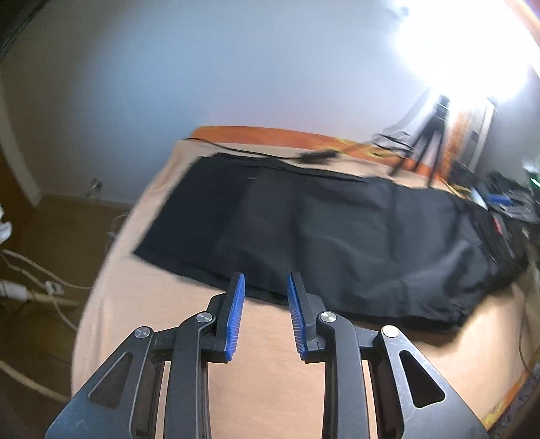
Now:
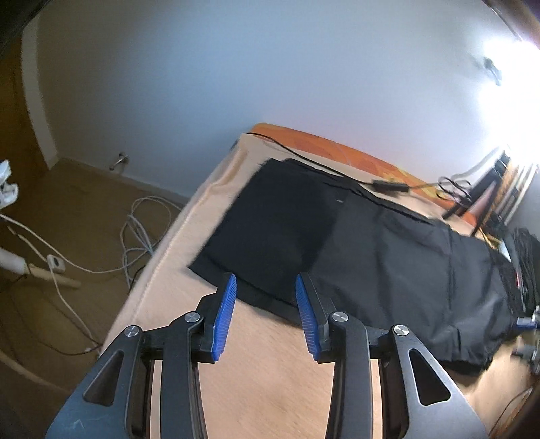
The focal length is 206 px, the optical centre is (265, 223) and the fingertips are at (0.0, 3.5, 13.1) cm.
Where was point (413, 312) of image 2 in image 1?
[340, 270]
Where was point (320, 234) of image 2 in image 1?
[231, 210]
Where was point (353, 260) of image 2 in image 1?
[264, 228]
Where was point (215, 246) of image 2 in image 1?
[152, 235]
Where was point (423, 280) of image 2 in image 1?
[352, 237]
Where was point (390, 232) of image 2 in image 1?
[312, 196]
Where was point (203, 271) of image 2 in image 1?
[145, 254]
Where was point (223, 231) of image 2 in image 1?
[158, 222]
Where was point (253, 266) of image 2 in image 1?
[178, 245]
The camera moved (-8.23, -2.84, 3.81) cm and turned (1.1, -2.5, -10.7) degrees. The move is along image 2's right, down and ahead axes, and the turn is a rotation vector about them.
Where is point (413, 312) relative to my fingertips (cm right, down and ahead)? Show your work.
Match in image 1: (340, 270)
Lens distortion: too large to triangulate
Estimated depth: about 16.2 cm
Right of the camera: about 15.8 cm
Down from the camera: about 9.5 cm
Offset = (right, down, depth) - fingertips = (15.8, 9.5, 16.2) - (0.0, 3.5, 13.1) = (15.8, 6.0, 3.1) cm
Between the fingers? no
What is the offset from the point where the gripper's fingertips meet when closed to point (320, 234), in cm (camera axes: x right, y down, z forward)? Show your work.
Match in image 1: (231, 210)
Lens distortion: small
Without the rotation = (231, 210) rotated by (-1.1, 2.5, 10.7) degrees = (243, 209)
Shift in x = 243 - 320 = -77 px
Pixels from centre = 243 - 265 = -22 px
Depth = (focal length * move right - pixels from centre * move ahead) / shift = (206 * (-8.23) - (-22) * 3.81) / (-77) = (-1695.38 - (-83.82)) / (-77) = -1611.56 / (-77) = 20.9 cm
Right of the camera: about 5.8 cm
Down from the camera: about 1.1 cm
Offset = (right, down, depth) - fingertips = (5.8, 1.1, 20.9) - (0.0, 3.5, 13.1) = (5.8, -2.4, 7.8) cm
Between the fingers? no
